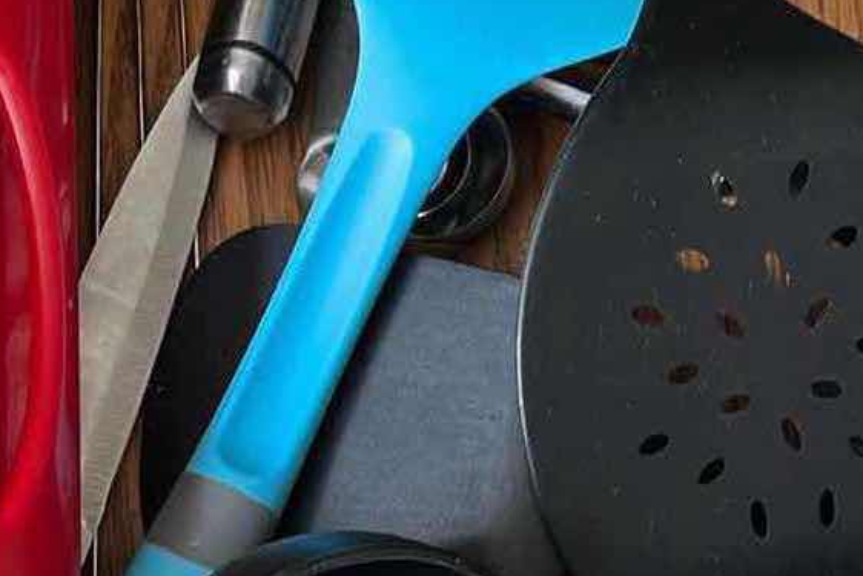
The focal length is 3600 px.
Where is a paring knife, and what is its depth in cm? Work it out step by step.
Location: (137, 288)
Edge pixels: (82, 550), (192, 62)
Size in the image = sqrt((192 - 82)^2 + (550 - 62)^2) = 500 px
Actual size ≈ 10.0 cm
Depth = focal length * actual size / size in the image = 3600 * 10.0 / 500 = 72.0 cm
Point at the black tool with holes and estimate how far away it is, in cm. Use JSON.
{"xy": [754, 288], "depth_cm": 70.0}
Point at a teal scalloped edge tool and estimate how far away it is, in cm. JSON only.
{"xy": [438, 54], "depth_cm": 71.5}
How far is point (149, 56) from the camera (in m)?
0.743
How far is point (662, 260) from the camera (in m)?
0.700
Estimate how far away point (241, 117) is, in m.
0.724
